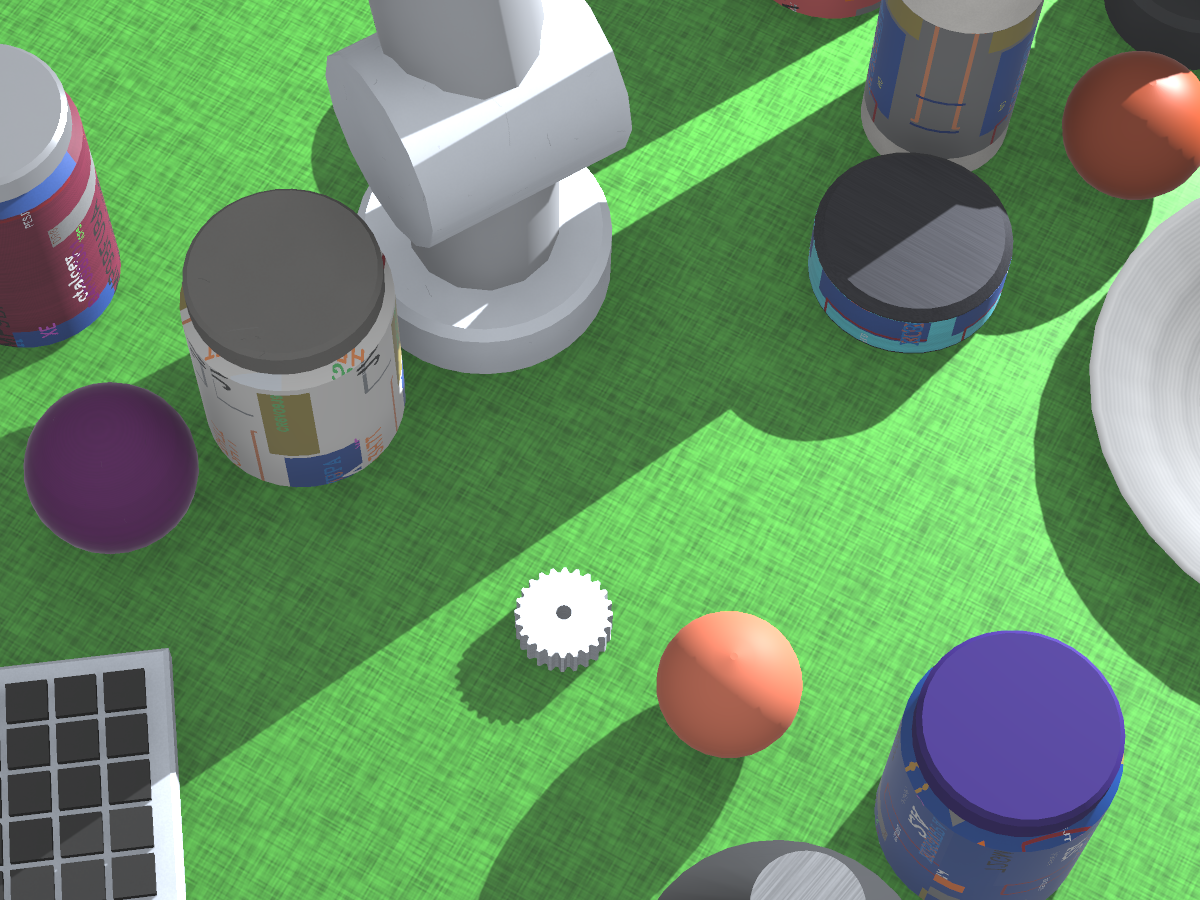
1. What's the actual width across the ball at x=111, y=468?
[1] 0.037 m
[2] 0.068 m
2
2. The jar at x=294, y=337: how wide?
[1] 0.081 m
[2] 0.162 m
1
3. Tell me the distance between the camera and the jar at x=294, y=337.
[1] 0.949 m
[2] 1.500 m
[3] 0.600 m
1
